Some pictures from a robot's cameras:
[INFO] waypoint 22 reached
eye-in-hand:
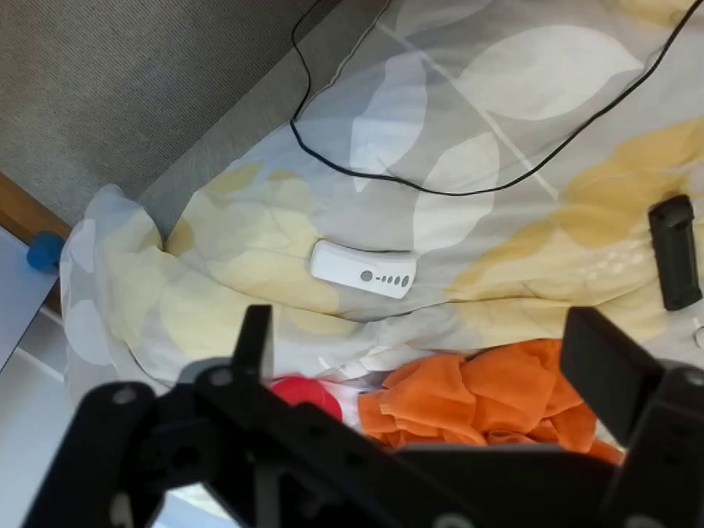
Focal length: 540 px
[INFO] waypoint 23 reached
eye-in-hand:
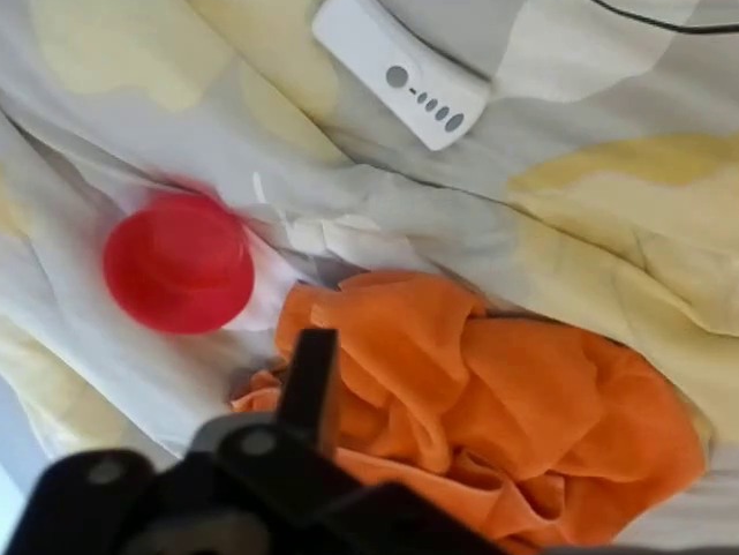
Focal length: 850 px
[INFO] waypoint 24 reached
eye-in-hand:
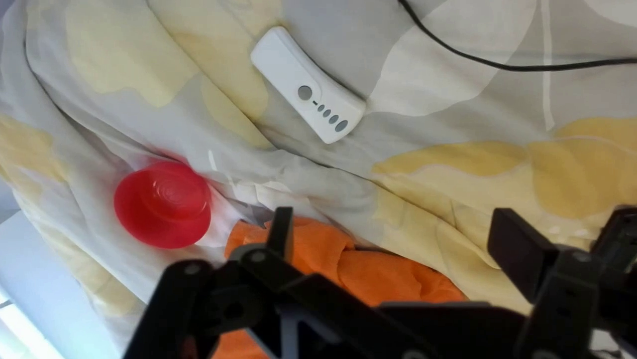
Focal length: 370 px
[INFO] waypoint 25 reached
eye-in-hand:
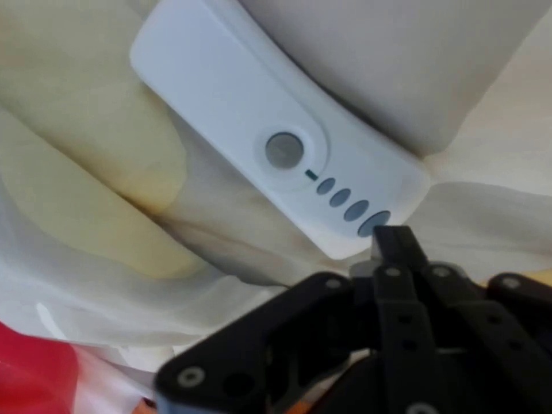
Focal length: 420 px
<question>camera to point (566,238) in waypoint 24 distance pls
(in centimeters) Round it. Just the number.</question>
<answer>43</answer>
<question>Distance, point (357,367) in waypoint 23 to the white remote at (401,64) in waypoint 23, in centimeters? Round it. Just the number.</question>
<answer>24</answer>
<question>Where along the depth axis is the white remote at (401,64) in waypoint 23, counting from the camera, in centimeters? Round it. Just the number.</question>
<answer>57</answer>
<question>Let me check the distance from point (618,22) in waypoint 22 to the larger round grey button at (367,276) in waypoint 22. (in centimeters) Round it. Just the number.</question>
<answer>38</answer>
